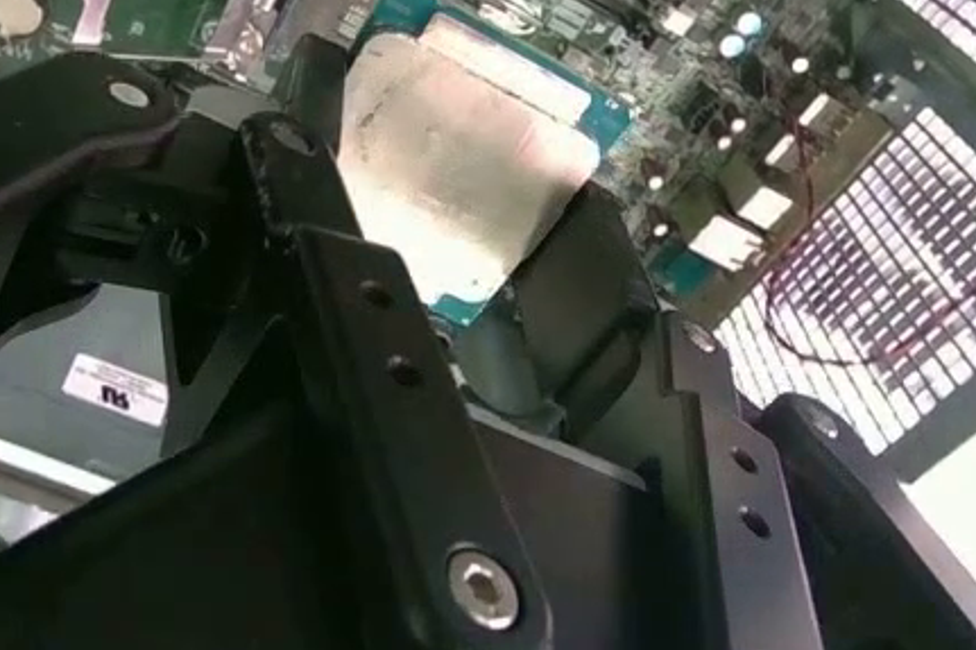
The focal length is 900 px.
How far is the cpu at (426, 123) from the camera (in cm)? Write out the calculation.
Physical size ~ 4.4 cm
Endpoints: (353, 64), (552, 226)
Size in the image = sqrt((552 - 353)**2 + (226 - 64)**2) = 257 px
Depth = focal length * physical size / size in the image = 900 * 4.4 / 257 = 15.4 cm
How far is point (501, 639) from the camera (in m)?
0.06
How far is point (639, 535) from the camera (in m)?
0.09
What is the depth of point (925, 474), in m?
0.21
